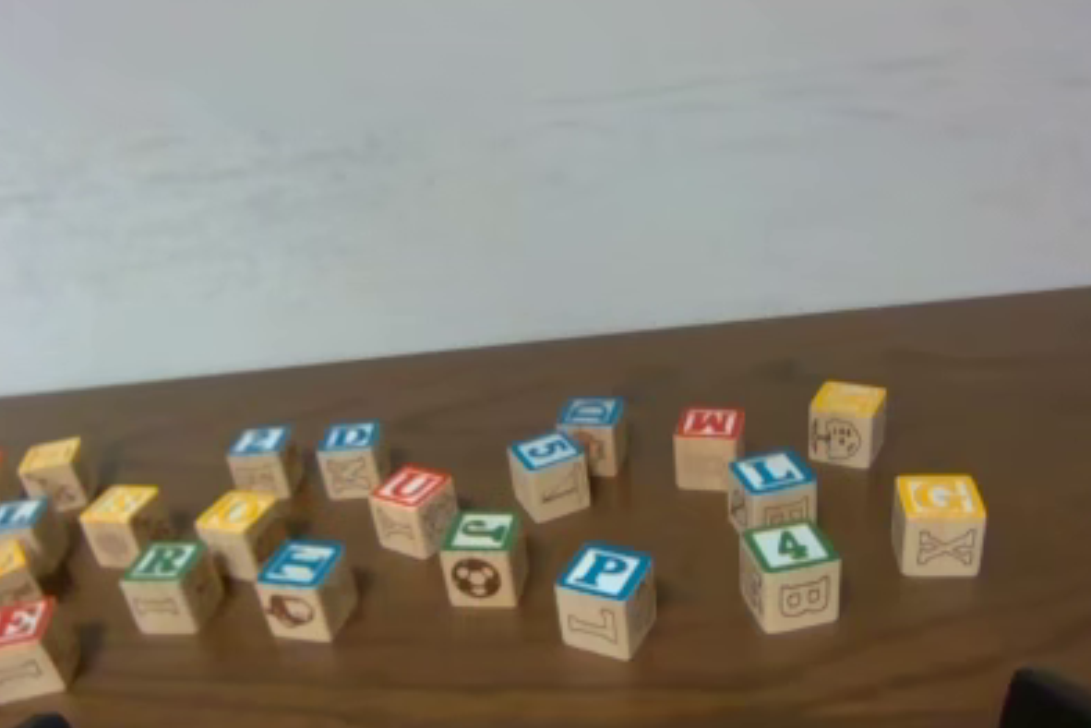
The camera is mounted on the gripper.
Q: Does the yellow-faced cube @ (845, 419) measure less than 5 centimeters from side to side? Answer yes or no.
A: Yes.
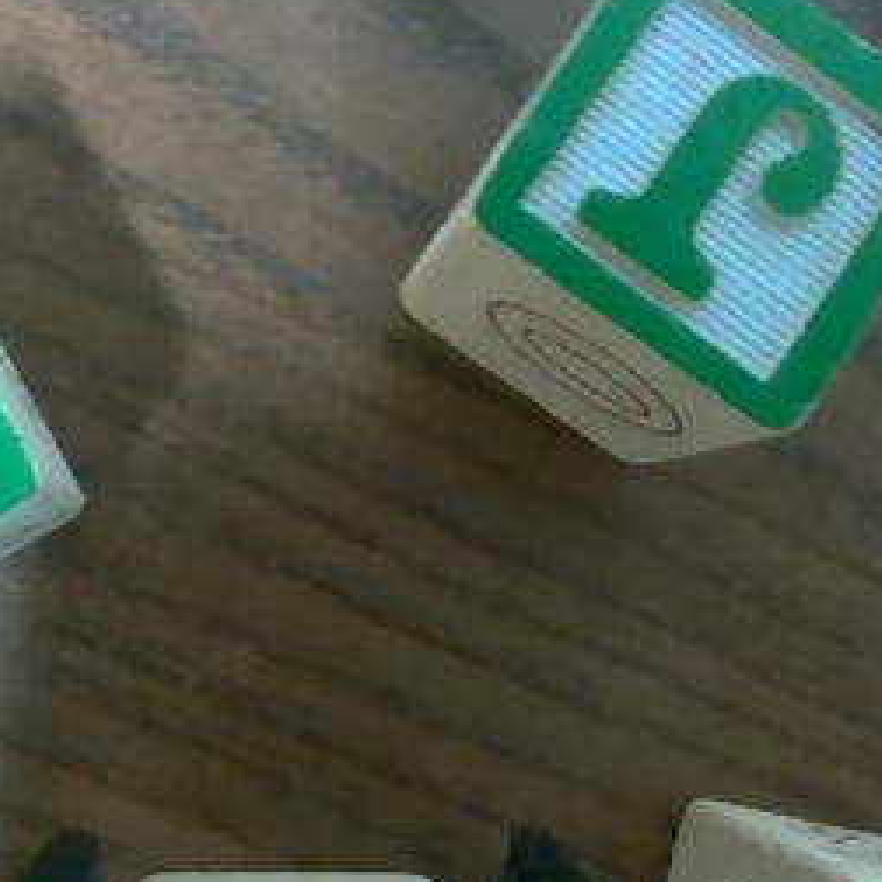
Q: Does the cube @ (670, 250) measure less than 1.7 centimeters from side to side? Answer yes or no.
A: No.
